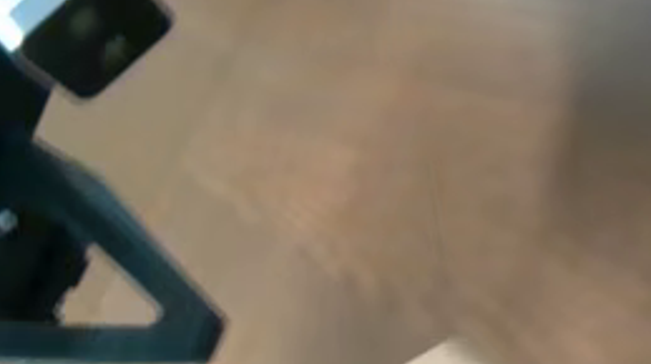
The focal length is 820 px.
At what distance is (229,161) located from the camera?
2.690 feet

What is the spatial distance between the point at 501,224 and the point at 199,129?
579 millimetres

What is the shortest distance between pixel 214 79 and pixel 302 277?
460 mm

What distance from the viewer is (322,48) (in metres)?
0.75

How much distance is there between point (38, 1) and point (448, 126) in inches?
12.39

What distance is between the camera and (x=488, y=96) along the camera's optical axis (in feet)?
1.61

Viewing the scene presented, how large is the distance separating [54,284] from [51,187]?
0.04 metres

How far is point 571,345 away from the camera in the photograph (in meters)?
0.34

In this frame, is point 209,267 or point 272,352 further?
point 209,267

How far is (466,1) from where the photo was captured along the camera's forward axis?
57.0cm

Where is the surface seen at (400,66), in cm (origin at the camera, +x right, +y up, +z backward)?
(5.7, 8.4, -60.6)

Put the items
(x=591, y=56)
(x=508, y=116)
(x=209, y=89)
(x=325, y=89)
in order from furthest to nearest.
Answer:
(x=209, y=89) > (x=325, y=89) > (x=508, y=116) > (x=591, y=56)

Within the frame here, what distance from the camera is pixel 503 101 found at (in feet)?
1.56

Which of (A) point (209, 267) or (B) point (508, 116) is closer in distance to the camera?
(B) point (508, 116)

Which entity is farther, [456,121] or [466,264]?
[456,121]

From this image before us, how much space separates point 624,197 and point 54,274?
9.53 inches

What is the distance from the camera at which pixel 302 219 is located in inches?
24.63

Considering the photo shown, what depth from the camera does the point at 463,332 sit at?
0.41 m

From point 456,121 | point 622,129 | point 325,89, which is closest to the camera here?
point 622,129

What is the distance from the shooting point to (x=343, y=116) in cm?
64.9

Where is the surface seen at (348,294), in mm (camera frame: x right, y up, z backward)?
(16, -73, -519)

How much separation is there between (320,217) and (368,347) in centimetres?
15.1

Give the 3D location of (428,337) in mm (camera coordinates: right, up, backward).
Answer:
(56, -84, -432)
